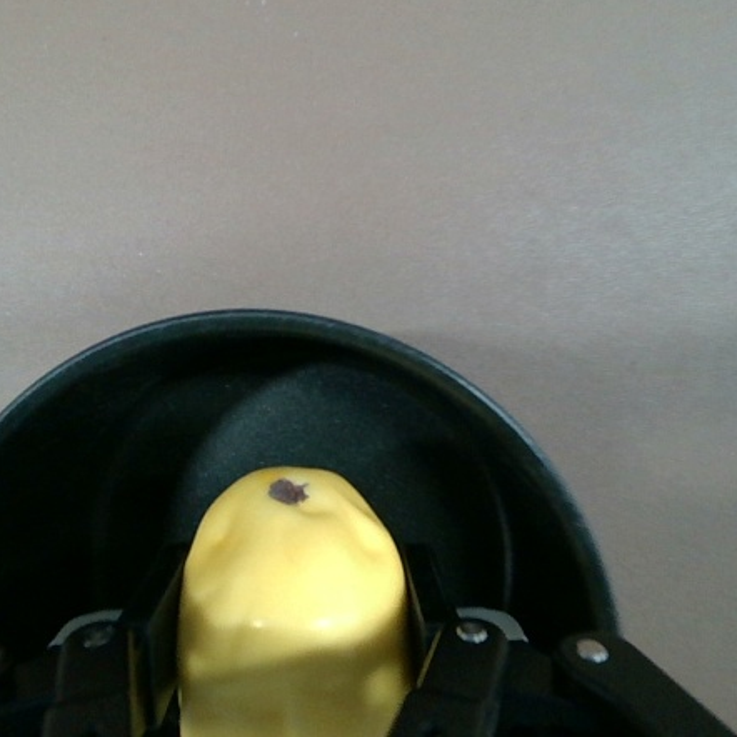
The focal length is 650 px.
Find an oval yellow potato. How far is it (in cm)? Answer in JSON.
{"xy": [294, 587], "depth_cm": 11.5}
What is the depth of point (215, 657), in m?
0.114
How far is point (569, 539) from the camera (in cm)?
14.5
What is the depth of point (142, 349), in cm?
15.3
